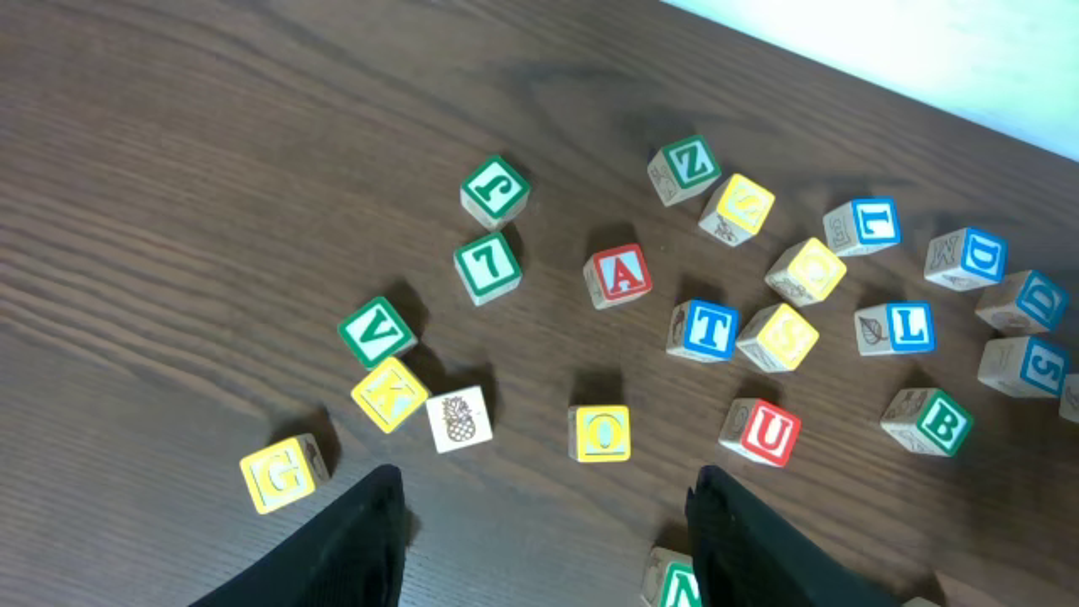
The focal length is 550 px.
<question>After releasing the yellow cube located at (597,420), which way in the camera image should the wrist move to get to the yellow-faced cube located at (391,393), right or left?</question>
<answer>left</answer>
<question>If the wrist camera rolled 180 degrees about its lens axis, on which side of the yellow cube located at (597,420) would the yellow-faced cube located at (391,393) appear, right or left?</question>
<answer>right</answer>
